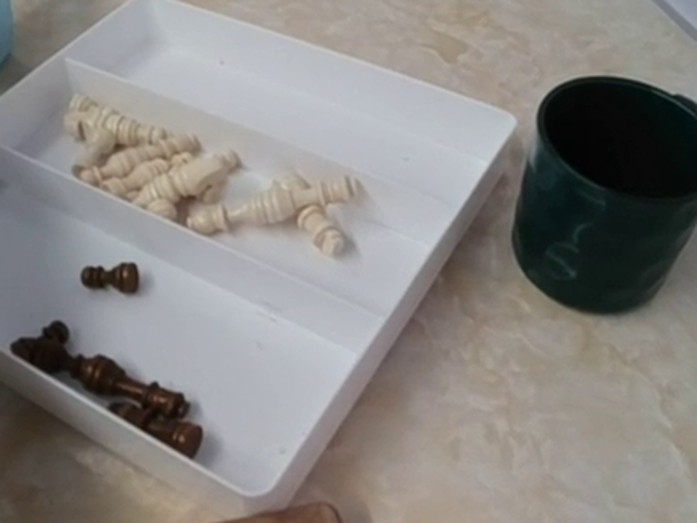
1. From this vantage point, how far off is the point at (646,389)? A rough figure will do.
0.37 meters
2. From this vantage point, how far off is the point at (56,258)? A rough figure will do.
0.41 meters
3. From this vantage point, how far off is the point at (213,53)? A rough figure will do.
0.52 meters
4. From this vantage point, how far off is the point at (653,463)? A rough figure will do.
0.35 meters
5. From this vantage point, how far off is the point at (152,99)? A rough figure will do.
0.46 meters
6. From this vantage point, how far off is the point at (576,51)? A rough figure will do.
0.56 meters
